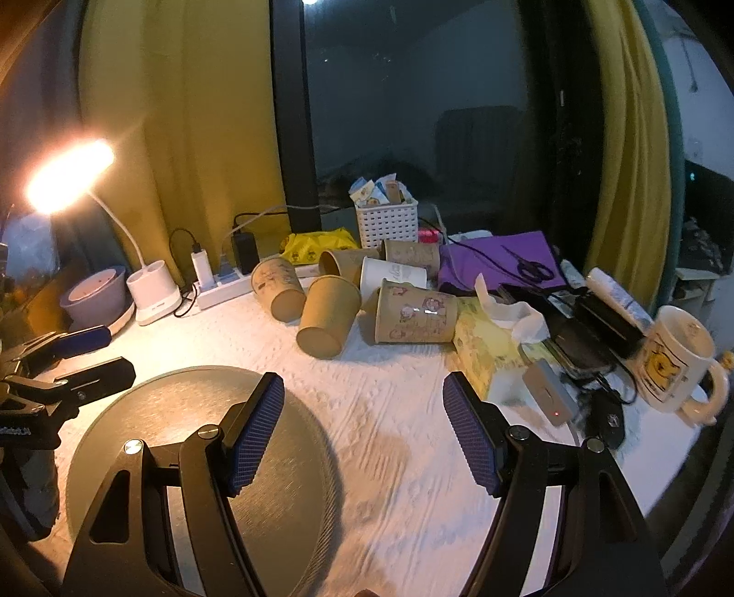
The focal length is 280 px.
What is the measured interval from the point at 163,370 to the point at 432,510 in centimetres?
35.6

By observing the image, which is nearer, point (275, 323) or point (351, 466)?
point (351, 466)

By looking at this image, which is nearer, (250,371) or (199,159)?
(250,371)

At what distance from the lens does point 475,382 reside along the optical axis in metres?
0.243

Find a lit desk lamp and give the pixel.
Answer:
(69, 177)

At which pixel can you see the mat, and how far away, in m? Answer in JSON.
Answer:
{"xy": [193, 413], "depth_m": 0.246}

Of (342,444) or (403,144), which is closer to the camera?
(342,444)

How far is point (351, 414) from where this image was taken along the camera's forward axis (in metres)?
0.249

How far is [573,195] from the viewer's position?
0.714 m

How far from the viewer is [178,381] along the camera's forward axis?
11.27 inches

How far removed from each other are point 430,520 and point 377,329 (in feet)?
0.635

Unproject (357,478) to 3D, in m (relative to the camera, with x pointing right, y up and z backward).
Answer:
(-0.005, -0.138, -0.192)

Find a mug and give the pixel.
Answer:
(675, 358)

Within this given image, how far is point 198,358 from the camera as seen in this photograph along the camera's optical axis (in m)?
0.328

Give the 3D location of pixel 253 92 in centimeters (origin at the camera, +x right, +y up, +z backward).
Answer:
(-18.5, 34.8, -34.7)

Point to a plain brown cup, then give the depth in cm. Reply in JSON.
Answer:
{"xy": [328, 314], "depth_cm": 30.5}

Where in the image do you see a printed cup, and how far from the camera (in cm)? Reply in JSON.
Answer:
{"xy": [278, 287], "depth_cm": 36.4}

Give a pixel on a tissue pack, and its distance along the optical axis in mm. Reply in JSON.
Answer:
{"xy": [486, 340], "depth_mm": 253}

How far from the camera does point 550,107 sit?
2.088ft

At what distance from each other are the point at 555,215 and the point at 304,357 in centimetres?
97.6

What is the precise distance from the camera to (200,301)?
16.63 inches

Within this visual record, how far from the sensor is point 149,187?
36.0cm

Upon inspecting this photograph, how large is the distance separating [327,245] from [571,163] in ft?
2.794
